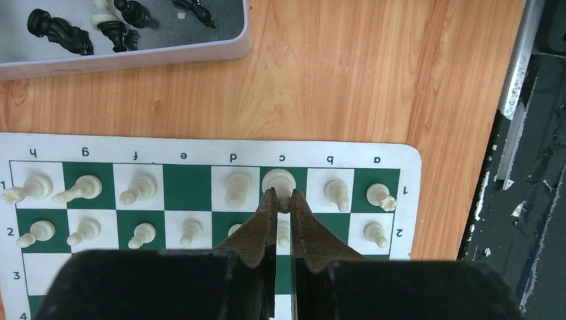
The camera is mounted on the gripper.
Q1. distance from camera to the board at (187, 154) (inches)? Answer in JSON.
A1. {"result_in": 8.6}

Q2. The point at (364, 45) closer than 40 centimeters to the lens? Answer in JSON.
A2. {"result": true}

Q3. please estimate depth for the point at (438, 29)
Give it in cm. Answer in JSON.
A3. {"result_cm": 21.4}

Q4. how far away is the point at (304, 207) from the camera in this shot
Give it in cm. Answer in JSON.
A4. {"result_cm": 11.7}

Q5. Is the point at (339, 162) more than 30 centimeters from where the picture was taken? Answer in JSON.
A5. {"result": false}

